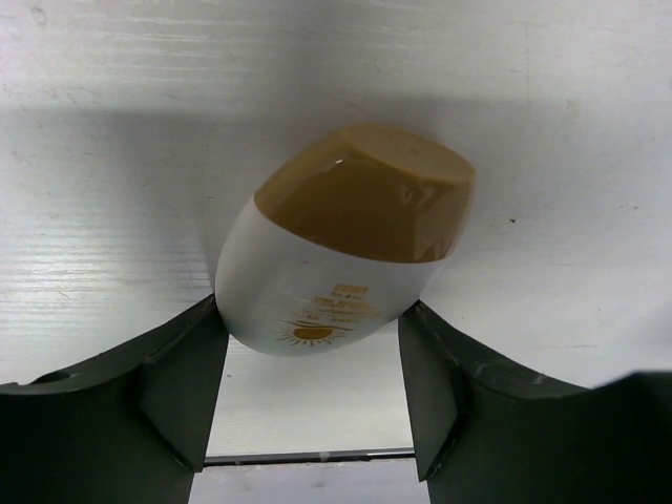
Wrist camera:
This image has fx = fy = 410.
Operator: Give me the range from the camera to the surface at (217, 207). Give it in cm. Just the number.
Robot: 11.6
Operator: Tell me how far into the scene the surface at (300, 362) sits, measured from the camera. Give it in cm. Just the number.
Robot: 19.2
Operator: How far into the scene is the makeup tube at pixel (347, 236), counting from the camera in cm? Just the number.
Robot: 9.4
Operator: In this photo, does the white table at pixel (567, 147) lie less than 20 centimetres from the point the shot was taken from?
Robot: Yes
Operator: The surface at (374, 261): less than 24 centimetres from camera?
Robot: Yes
